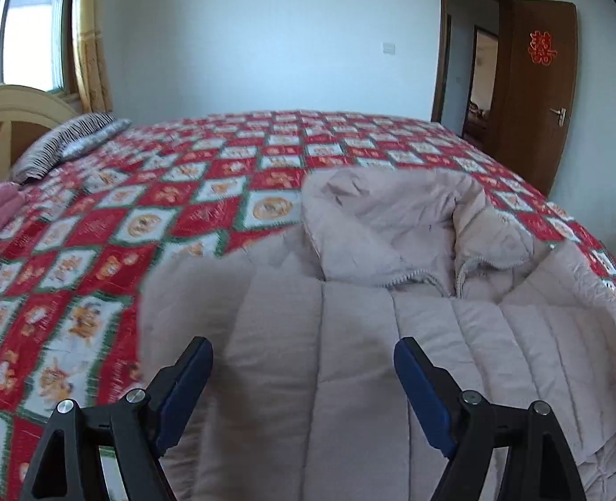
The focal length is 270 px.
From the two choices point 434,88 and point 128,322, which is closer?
point 128,322

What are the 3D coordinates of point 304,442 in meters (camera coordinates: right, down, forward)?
(-0.001, 0.080, 0.094)

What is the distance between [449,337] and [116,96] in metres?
2.405

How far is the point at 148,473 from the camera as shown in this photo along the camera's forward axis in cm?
3.6

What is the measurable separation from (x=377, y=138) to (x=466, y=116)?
147.68 inches

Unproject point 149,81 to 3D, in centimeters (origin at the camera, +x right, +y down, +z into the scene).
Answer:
(-121.8, -134.2, 155.6)

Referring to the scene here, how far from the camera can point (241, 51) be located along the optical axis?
1.553 m

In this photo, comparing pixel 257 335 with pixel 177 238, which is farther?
pixel 177 238

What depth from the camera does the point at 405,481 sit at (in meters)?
0.078

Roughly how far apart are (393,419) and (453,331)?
0.074m

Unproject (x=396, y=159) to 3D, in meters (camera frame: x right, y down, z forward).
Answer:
(0.200, -0.209, 0.573)

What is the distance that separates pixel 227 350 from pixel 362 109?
85.34 inches

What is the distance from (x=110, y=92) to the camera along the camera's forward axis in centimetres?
117.9

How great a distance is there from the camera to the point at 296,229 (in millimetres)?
273

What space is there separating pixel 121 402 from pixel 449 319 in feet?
0.586

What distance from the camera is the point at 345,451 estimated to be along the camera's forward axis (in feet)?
0.294

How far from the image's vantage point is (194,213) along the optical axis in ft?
1.186

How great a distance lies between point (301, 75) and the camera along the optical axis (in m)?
1.715

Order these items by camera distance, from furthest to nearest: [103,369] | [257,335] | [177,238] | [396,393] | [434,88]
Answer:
[434,88] > [177,238] > [103,369] > [257,335] > [396,393]

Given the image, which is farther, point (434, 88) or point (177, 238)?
point (434, 88)

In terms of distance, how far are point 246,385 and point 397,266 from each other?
163mm

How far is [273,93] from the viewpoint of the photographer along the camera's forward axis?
1779 mm

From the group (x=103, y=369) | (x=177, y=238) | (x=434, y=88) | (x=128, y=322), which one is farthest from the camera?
(x=434, y=88)
